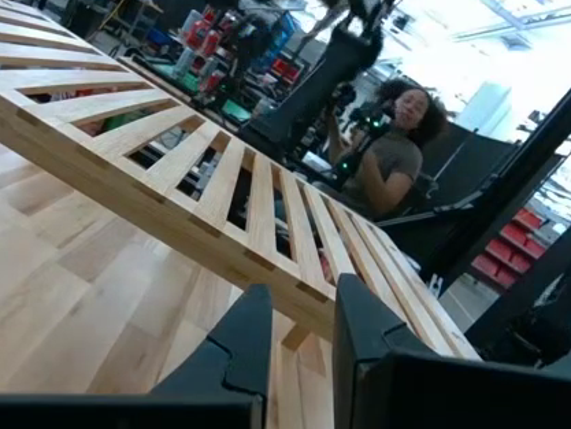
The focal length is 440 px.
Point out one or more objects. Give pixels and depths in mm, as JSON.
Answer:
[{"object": "table", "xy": [303, 320], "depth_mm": 197}]

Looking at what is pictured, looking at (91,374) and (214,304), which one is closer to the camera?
(91,374)

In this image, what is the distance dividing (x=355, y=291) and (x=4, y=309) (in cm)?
30.0

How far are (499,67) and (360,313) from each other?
222.55 inches

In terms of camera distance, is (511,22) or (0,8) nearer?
(0,8)

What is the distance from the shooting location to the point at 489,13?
4914 mm

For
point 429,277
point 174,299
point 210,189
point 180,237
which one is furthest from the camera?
point 429,277

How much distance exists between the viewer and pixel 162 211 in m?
0.18

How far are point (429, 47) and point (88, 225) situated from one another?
209.64 inches

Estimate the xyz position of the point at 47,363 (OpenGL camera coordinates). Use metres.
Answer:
(-0.160, -0.101, -0.277)

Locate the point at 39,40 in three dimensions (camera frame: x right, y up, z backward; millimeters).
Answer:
(-174, 123, -295)

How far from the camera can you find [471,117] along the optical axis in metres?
5.14

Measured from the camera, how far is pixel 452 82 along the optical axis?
5.18m

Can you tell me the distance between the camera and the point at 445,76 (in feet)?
16.99

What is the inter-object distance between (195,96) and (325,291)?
166.1 cm

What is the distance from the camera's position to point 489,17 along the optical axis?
492.7 cm

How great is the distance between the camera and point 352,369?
2.60 inches

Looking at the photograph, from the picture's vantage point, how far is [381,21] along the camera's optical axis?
76.0 cm
